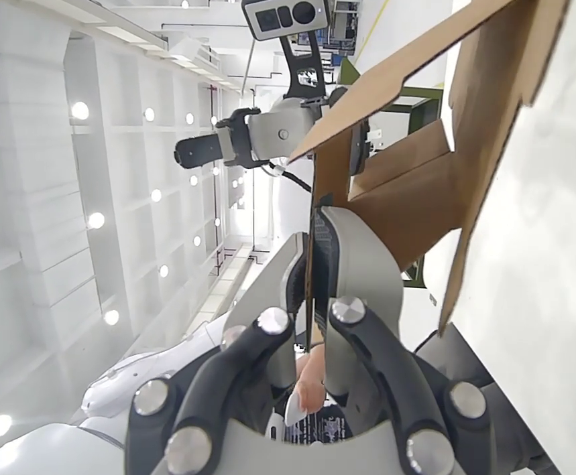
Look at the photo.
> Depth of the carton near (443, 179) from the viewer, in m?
0.138 meters, roughly.
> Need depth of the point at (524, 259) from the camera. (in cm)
It's roughly 32.4 centimeters from the lens.
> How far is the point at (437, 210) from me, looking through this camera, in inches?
It's roughly 5.5 inches from the lens.
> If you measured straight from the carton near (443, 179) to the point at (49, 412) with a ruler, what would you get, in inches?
Somewhere around 201.5 inches.
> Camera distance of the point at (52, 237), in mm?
Maybe 3772 millimeters.
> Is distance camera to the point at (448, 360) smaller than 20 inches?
no
